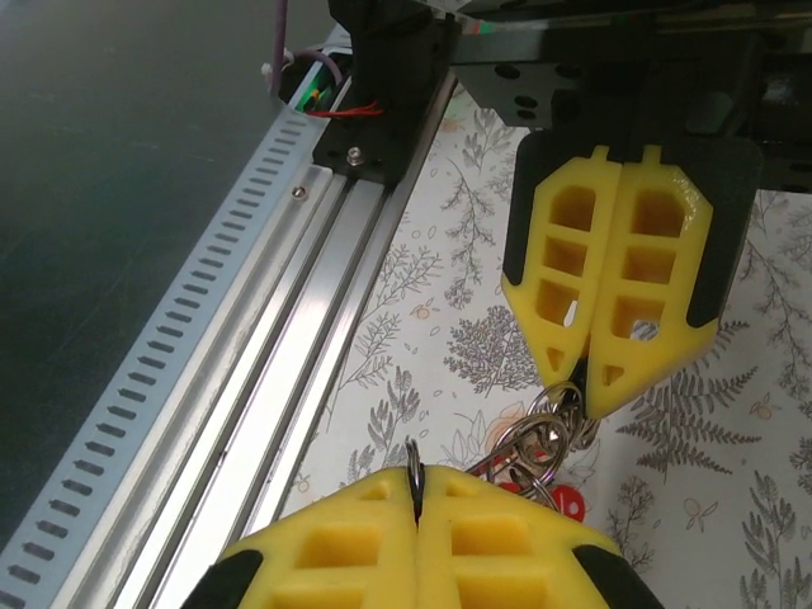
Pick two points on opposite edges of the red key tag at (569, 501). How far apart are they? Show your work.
Physical span ~ 1.9 cm
Endpoints: (556, 488), (584, 516)
Apparent span = sqrt((584 - 556)**2 + (516 - 488)**2) = 40 px
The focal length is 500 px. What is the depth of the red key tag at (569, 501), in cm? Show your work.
Depth = focal length * physical span / apparent span = 500 * 1.9 / 40 = 23.8 cm
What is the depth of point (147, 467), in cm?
27.2
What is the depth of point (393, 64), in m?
0.36
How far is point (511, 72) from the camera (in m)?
0.13
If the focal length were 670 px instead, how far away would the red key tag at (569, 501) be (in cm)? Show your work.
Depth = focal length * physical span / apparent span = 670 * 1.9 / 40 = 31.8 cm
